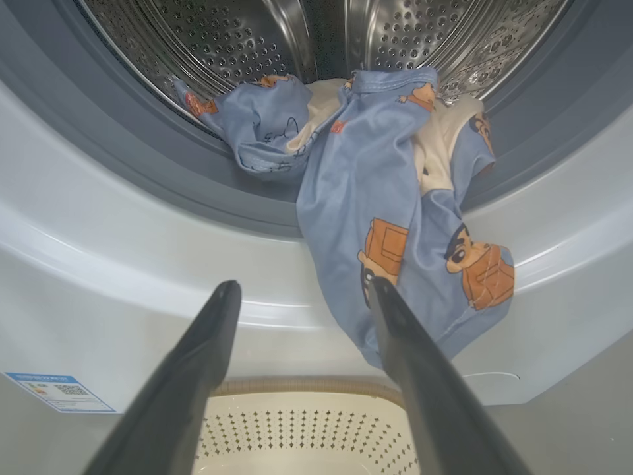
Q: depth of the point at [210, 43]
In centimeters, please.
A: 41.4 cm, roughly.
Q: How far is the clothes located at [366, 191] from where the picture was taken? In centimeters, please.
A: Close to 16.9 cm.
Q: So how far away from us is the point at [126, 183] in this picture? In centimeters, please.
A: Close to 17.6 cm.
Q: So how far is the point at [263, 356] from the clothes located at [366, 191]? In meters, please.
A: Estimated: 0.182 m.
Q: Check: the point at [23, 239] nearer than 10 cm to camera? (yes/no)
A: no
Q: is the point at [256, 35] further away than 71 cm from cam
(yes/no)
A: no
